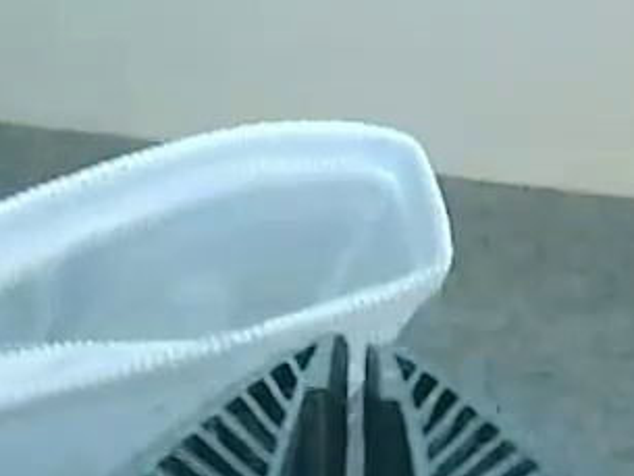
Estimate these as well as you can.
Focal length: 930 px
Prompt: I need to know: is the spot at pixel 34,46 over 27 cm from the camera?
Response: yes

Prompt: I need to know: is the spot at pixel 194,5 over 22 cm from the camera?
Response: yes

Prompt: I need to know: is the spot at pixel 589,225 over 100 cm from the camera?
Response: no

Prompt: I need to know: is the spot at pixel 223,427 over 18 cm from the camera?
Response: no

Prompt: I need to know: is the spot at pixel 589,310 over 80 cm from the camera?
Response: no

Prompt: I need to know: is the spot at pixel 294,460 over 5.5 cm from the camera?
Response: yes

